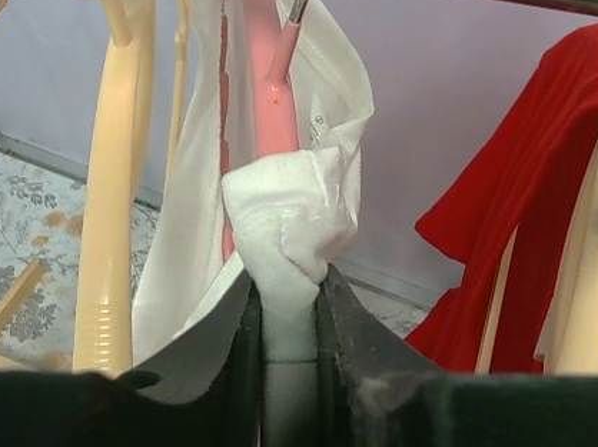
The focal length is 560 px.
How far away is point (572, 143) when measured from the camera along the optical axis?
0.718ft

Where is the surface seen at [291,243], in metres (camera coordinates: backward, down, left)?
(-0.125, 0.004, 0.002)

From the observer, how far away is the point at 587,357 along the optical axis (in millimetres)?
174

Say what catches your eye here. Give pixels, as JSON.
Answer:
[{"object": "hanger", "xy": [261, 40]}]

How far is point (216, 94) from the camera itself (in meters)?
0.179

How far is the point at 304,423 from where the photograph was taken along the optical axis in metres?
0.110

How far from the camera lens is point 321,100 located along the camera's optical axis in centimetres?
16.8

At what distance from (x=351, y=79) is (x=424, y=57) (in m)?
0.317

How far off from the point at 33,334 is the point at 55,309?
0.128ft

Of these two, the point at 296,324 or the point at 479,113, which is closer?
the point at 296,324

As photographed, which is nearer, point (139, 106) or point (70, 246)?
point (139, 106)

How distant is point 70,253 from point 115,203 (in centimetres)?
65.8

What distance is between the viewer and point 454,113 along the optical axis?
19.33 inches

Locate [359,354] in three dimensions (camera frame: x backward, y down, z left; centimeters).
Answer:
(-8.8, 2.0, -0.9)

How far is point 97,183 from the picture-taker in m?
0.149

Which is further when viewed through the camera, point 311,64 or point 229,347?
point 311,64

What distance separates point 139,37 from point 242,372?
12.7cm

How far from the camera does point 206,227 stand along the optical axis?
17.6 centimetres
